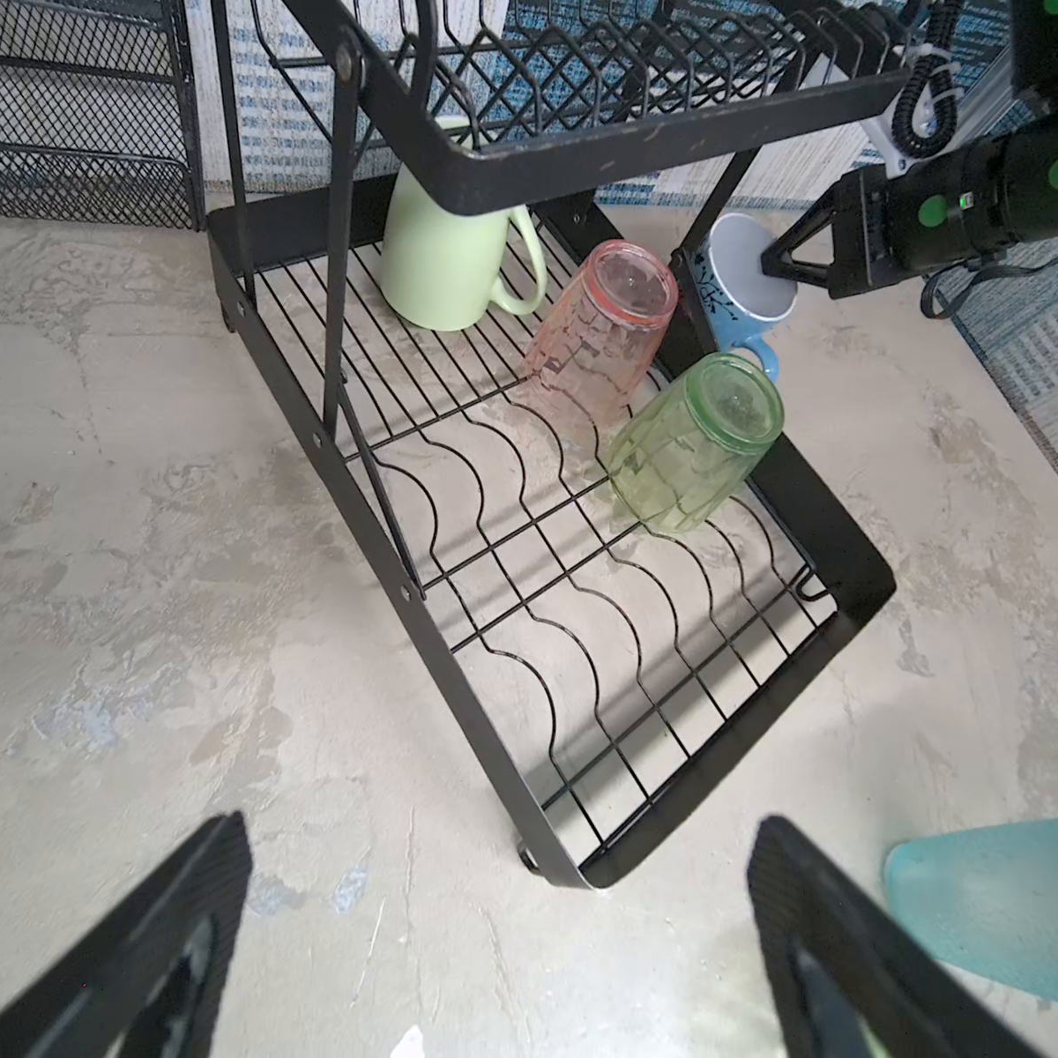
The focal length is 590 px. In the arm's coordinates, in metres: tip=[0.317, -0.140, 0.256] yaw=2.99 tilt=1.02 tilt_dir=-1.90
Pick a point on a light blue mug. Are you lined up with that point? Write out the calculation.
Light blue mug: at (737, 303)
Spot straight below the gripper: (374, 871)
Error right in the image ≈ 0.205 m
Error up in the image ≈ 0.319 m
Image right, in the arm's axes = (cos(yaw), sin(yaw)) = (cos(2.99), sin(2.99)) = (-0.989, 0.151)
Image up, in the arm's axes = (-sin(yaw), cos(yaw)) = (-0.151, -0.989)
Move = error right × image right + error up × image up = 0.205 × (-0.989, 0.151) + 0.319 × (-0.151, -0.989) = (-0.251, -0.285) m
Goal = tip + move = (0.317, -0.140) + (-0.251, -0.285) = (0.066, -0.425) m
Distance to move = √((-0.251)² + (-0.285)²) = 0.380 m
Lined up (within 0.02 m)? 0.380 ≥ 0.02, so no
